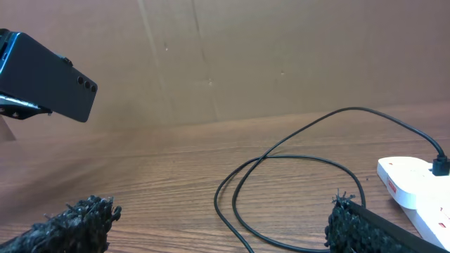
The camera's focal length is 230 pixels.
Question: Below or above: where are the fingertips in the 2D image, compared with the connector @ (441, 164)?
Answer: below

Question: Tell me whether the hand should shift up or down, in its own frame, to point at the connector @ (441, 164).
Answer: down

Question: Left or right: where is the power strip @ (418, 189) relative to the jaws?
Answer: right

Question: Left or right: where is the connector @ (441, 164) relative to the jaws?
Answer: right

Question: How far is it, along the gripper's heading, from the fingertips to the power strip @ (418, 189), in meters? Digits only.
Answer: 0.133

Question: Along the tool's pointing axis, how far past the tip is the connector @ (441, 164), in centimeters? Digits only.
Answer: 14.0

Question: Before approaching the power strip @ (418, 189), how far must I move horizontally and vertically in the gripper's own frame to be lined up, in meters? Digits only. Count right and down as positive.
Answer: 0.221, 0.101

